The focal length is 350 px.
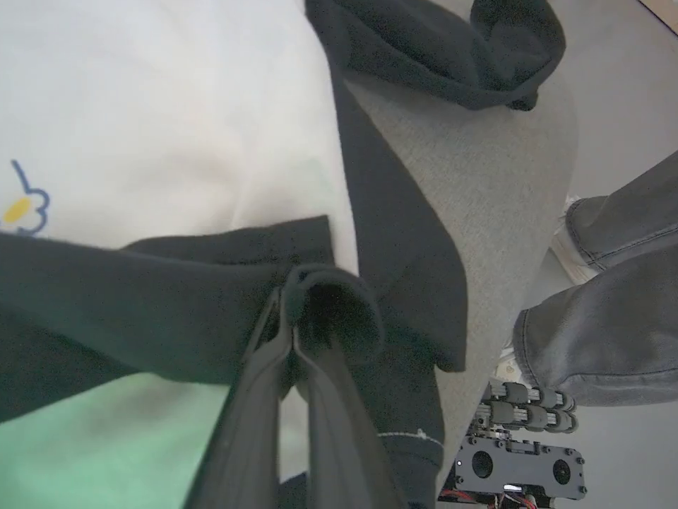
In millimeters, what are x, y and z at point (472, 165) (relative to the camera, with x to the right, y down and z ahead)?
(72, -49, 195)

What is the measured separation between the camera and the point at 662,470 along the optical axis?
815mm

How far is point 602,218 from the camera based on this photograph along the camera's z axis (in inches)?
27.57

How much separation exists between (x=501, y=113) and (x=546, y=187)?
5.2 cm

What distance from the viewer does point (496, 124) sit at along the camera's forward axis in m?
0.21

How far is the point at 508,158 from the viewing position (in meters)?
0.21

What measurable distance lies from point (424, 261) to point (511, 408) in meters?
0.33

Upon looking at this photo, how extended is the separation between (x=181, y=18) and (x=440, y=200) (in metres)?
0.14

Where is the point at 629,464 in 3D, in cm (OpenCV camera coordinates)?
(64.3, 46.4, 80.3)

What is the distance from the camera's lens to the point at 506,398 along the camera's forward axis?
403 millimetres

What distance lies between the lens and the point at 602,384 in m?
0.49

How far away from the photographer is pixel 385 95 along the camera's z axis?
0.18 m

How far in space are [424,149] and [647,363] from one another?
1.536ft

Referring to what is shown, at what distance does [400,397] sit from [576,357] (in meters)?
0.50

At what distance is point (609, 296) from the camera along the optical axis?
1.644ft

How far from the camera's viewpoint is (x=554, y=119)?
0.780ft

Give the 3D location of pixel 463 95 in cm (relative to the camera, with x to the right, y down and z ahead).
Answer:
(6.3, -8.0, 17.9)
